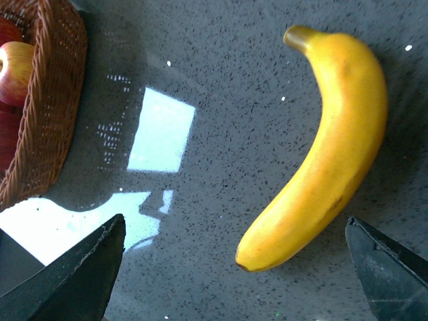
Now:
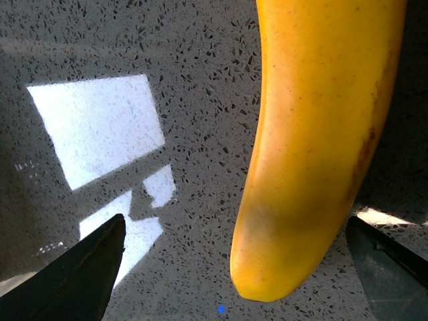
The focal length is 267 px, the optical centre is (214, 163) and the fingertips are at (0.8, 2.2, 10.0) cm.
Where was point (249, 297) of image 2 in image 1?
[241, 263]
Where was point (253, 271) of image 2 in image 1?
[255, 243]
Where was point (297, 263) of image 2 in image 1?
[281, 246]
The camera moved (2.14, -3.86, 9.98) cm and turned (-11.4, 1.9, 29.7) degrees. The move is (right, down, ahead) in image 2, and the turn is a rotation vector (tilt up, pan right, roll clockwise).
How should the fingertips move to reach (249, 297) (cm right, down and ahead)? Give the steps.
Same point in image 1: (241, 263)
Lens distortion: small
With the camera's turn undone = (241, 263) rotated by (11.4, -1.9, -29.7) degrees = (262, 185)
Shift in y = 185 - 297 = -112 px
Pixels from centre = 185 - 163 = 22 px
Depth = (focal length * move down - pixels from centre * move ahead) / shift = (267 * (-3.86) - 22 * 9.98) / (-112) = (-1030.62 - 219.56) / (-112) = -1250.18 / (-112) = 11.2 cm
Right of the camera = (x - centre x) * depth / focal length = (249 - 214) * 11.2 / 267 = 1.5 cm
Down from the camera = (y - centre y) * depth / focal length = (297 - 163) * 11.2 / 267 = 5.6 cm
From the fingertips = (right, down, depth) - fingertips = (1.5, 5.6, 11.2) - (0.8, 2.2, 10.0) = (0.7, 3.4, 1.2) cm
If I closed now, would that point be between the fingertips? no
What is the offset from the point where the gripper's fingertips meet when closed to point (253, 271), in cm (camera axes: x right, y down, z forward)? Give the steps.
Same point in image 1: (255, 243)
Lens distortion: small
With the camera's turn undone = (255, 243) rotated by (11.4, -1.9, -29.7) degrees = (265, 163)
Shift in y = 163 - 271 = -108 px
Pixels from centre = 163 - 163 = 0 px
Depth = (focal length * move down - pixels from centre * move ahead) / shift = (267 * (-3.86) - 0 * 9.98) / (-108) = (-1030.62 - 0) / (-108) = -1030.62 / (-108) = 9.5 cm
Right of the camera = (x - centre x) * depth / focal length = (253 - 214) * 9.5 / 267 = 1.4 cm
Down from the camera = (y - centre y) * depth / focal length = (271 - 163) * 9.5 / 267 = 3.8 cm
From the fingertips = (right, down, depth) - fingertips = (1.4, 3.8, 9.5) - (0.8, 2.2, 10.0) = (0.6, 1.6, -0.5) cm
If I closed now, would that point be between the fingertips? maybe
